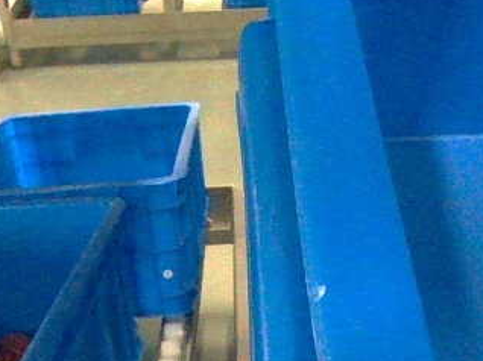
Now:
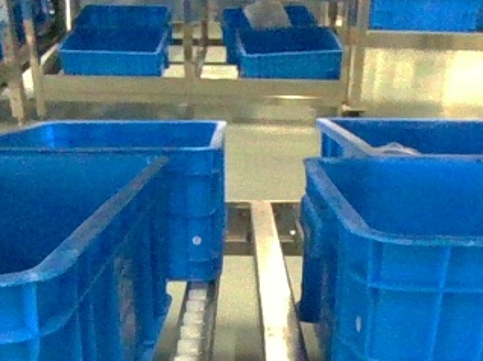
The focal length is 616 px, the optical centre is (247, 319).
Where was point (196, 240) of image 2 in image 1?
[167, 274]
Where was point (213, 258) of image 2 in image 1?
[188, 290]
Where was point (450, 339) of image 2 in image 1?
out of view
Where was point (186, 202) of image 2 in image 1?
[152, 237]
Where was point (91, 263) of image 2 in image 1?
out of view
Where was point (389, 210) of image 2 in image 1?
hidden
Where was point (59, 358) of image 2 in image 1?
out of view
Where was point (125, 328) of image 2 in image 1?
out of view
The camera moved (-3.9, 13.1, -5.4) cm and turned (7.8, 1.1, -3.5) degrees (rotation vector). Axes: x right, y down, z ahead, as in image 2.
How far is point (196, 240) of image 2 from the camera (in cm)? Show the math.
Match in image 1: (167, 274)
Lens distortion: small
Corrected for the turn = (167, 274) rotated by (-7.8, -1.1, 3.5) degrees = (155, 353)
Disparity in y = 353 - 240 = 113 px
Pixels from centre = 353 - 319 = 34 px
Depth = (focal length · move down - pixels from centre · move ahead) / disparity = (616 · 13.1 - 34 · (-5.4)) / 113 = (8069.6 - (-183.6)) / 113 = 8253.2 / 113 = 73.0 cm
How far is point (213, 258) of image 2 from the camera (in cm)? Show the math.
Match in image 1: (188, 290)
Lens distortion: small
Corrected for the turn = (188, 290) rotated by (-7.8, -1.1, 3.5) degrees = (175, 370)
Disparity in y = 370 - 258 = 112 px
Pixels from centre = 370 - 319 = 51 px
Depth = (focal length · move down - pixels from centre · move ahead) / disparity = (616 · 13.1 - 51 · (-5.4)) / 112 = (8069.6 - (-275.4)) / 112 = 8345 / 112 = 74.5 cm
